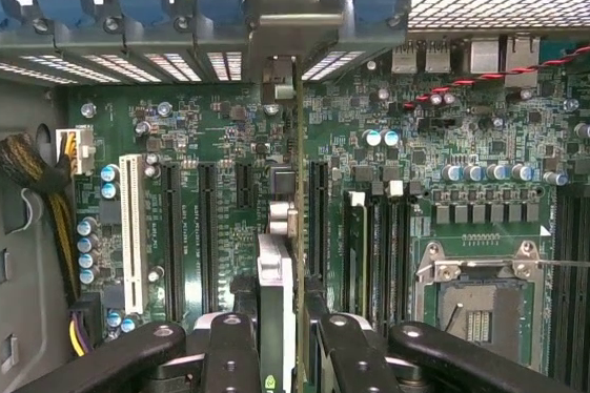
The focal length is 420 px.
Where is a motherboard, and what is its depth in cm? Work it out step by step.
Location: (436, 183)
Edges: (76, 218), (556, 216)
Span in pixels = √((556 - 76)² + (218 - 216)²) = 480 px
Real span ≈ 27.5 cm
Depth = focal length × real span / span in pixels = 420 × 27.5 / 480 = 24.1 cm
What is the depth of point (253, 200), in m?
0.23
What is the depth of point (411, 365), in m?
0.10
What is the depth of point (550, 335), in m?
0.24
